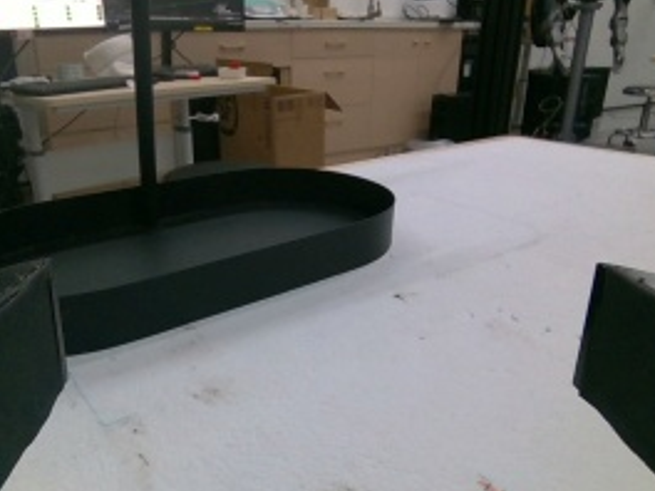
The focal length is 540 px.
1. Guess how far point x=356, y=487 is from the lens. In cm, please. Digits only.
17
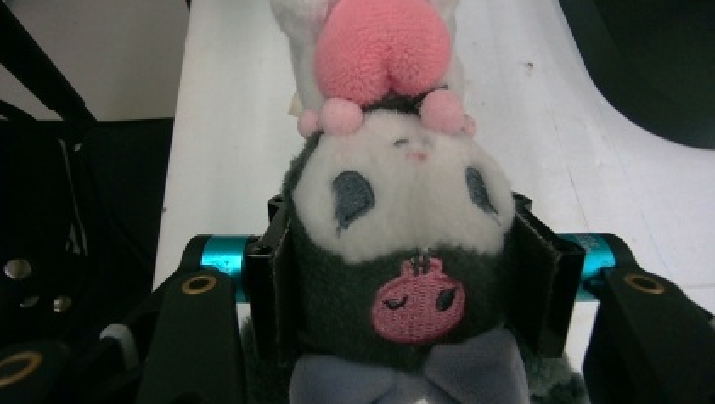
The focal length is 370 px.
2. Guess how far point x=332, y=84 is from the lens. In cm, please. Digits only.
7
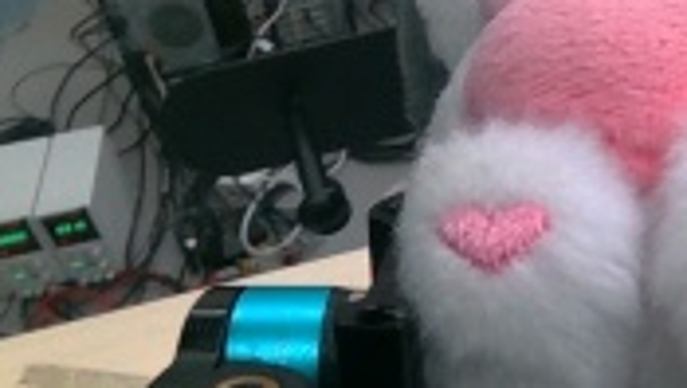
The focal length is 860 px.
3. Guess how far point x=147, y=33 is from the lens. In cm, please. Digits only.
147
